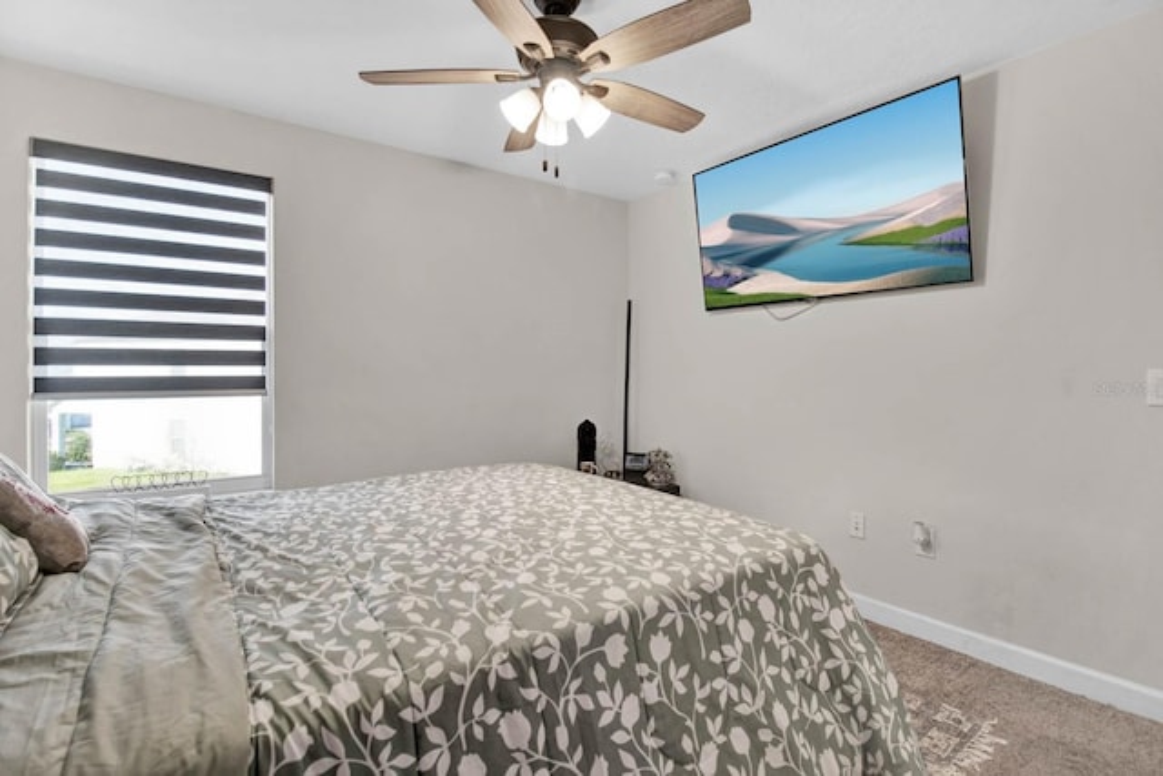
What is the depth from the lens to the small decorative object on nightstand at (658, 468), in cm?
339.6
